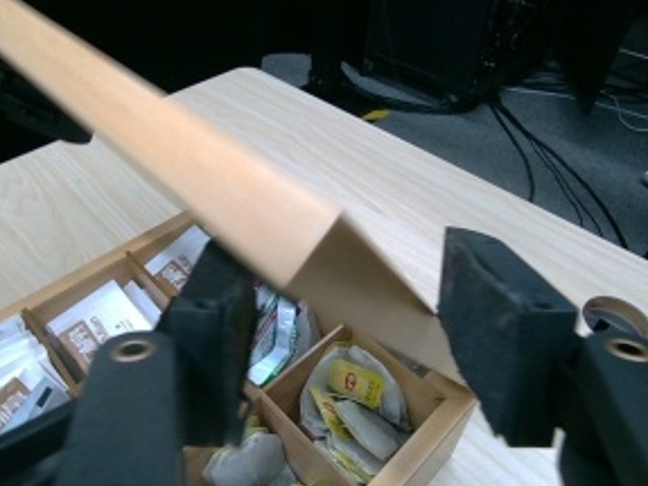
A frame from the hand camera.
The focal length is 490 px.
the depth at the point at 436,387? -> 26.0 cm or so.
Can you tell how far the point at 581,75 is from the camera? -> Close to 162.5 cm.
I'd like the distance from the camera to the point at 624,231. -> I'd say 138.6 cm.
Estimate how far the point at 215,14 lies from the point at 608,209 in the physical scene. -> My estimate is 122.8 cm.
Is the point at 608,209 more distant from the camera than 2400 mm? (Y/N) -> N
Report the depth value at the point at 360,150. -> Maybe 54.4 cm.
